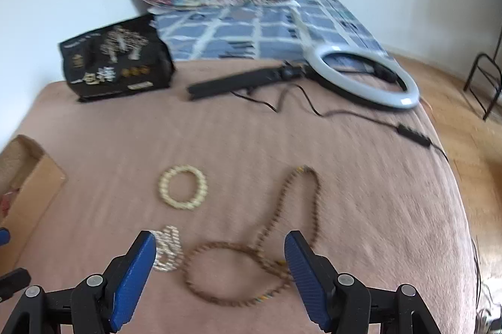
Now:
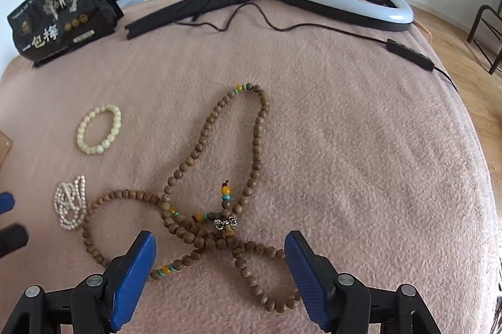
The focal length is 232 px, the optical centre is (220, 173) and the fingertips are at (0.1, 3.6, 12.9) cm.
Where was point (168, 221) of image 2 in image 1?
[264, 265]
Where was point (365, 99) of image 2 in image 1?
[381, 179]
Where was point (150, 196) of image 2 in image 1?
[245, 248]
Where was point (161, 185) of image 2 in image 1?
[251, 239]
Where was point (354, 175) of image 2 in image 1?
[373, 232]
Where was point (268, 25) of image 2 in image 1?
[312, 110]
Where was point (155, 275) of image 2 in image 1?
[254, 302]
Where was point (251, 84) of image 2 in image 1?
[307, 166]
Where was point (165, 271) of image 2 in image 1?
[262, 298]
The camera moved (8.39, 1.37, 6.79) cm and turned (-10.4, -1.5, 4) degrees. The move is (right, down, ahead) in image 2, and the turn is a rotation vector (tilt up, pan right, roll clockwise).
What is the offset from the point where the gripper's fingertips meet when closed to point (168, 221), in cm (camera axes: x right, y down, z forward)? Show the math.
Same point in image 1: (264, 265)
Lens distortion: too large to triangulate
Depth ~ 13.9 cm
Right of the camera ~ -3.2 cm
Down from the camera ~ 3.0 cm
Offset = (right, down, depth) - fingertips = (-3.2, 3.0, 13.9) - (0.1, 3.6, 12.9) = (-3.3, -0.6, 1.0) cm
Would closing now pinch that exact spot? maybe
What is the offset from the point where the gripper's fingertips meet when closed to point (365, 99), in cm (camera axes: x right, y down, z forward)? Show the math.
Same point in image 1: (381, 179)
Lens distortion: too large to triangulate
Depth ~ 16.7 cm
Right of the camera ~ 12.8 cm
Down from the camera ~ -6.5 cm
Offset = (right, down, depth) - fingertips = (12.8, -6.5, 16.7) - (0.1, 3.6, 12.9) = (12.7, -10.1, 3.8) cm
Would closing now pinch that exact spot? no
